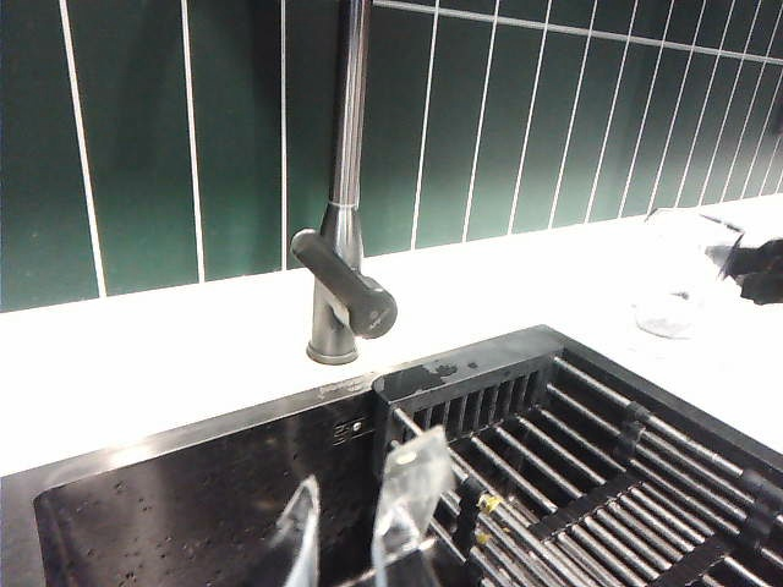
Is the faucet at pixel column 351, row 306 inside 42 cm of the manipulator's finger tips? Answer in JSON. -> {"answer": true}
